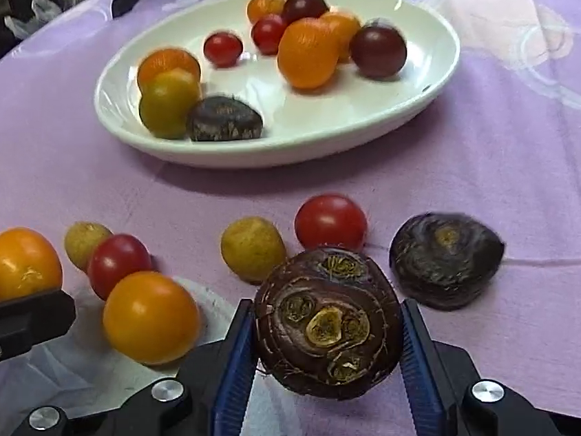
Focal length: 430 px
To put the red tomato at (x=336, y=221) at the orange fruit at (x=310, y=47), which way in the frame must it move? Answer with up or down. up
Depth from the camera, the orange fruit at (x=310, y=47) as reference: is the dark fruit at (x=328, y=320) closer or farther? closer
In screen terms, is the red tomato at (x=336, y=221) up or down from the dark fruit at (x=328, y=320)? up
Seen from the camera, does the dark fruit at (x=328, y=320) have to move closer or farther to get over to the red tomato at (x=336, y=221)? farther
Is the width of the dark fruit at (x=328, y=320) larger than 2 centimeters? yep
